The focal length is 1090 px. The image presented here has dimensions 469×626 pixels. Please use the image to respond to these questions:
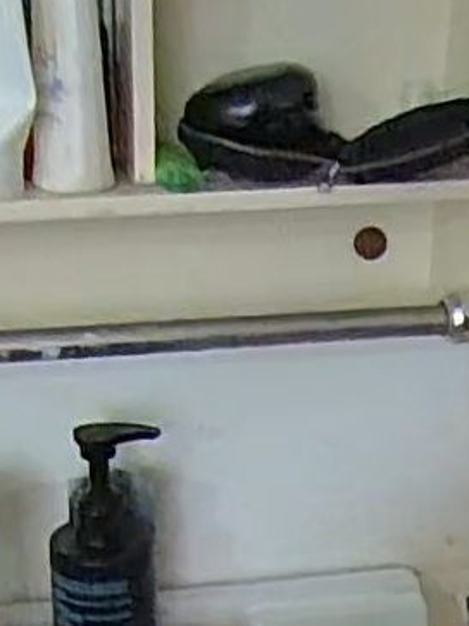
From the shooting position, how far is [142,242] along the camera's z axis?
622mm

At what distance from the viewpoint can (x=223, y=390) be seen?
2.127 ft

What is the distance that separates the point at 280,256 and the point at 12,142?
0.669ft

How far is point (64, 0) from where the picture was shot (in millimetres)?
497

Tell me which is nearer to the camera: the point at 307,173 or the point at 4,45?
the point at 4,45

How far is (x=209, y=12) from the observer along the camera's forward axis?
714mm

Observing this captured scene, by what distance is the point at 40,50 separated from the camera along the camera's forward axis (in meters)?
0.504

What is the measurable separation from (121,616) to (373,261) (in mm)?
257

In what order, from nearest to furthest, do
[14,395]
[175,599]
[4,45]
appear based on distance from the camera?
[4,45] < [14,395] < [175,599]

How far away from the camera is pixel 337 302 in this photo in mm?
680

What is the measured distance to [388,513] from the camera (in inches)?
28.95

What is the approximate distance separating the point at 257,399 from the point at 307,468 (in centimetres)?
7.0

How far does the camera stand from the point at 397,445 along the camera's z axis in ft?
2.346

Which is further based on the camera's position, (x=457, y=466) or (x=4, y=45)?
(x=457, y=466)

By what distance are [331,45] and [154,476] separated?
322 mm

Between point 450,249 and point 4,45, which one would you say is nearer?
point 4,45

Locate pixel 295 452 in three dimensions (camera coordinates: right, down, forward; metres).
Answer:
(0.039, 0.089, 0.691)

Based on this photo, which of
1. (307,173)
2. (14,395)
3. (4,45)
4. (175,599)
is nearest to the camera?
(4,45)

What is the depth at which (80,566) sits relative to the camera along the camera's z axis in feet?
1.970

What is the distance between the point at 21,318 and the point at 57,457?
3.40 inches

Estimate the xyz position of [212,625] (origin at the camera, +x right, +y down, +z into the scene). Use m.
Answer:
(-0.014, 0.199, 0.682)

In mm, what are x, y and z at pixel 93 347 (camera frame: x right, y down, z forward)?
(-72, 18, 561)

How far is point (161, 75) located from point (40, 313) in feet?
0.801
